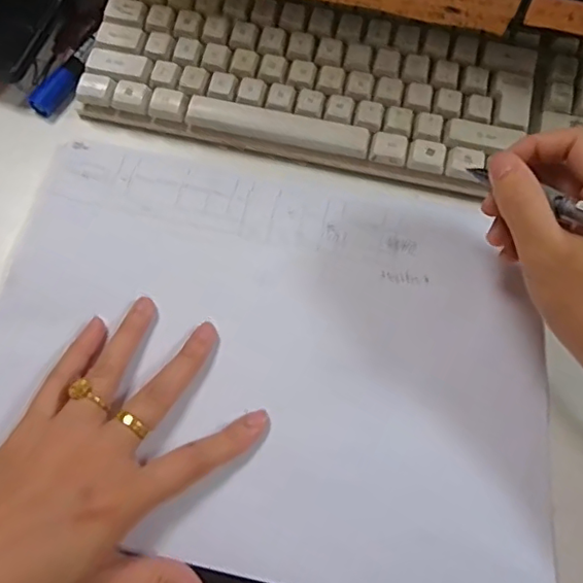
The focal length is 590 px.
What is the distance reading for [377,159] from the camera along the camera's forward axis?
0.356m

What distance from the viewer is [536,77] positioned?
0.360 metres

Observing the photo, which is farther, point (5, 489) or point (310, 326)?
point (310, 326)

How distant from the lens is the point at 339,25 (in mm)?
366

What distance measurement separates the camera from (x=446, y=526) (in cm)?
30.3

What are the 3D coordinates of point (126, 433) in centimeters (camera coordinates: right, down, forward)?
(-7.9, 6.6, 29.5)

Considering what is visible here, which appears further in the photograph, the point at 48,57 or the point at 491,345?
the point at 48,57

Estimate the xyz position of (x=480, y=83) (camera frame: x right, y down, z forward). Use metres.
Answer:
(0.120, -0.132, 0.359)

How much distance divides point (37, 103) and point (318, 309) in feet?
0.740

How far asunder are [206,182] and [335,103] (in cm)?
9.4

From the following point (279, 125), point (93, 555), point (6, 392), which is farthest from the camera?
point (279, 125)

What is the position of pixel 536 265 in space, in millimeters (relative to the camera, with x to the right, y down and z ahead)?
(110, -12, 265)

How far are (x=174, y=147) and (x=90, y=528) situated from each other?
0.719ft

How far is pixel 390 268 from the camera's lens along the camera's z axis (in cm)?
34.5

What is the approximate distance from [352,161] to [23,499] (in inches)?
9.68

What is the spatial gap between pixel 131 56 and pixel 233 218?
127 millimetres

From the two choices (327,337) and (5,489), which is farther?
(327,337)

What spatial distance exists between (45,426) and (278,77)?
237 mm

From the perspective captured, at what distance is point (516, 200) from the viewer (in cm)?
26.5

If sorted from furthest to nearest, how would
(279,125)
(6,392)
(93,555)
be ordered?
1. (279,125)
2. (6,392)
3. (93,555)

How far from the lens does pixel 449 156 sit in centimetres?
35.4

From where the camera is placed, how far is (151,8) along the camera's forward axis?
14.45 inches

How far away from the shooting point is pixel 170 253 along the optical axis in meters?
0.340
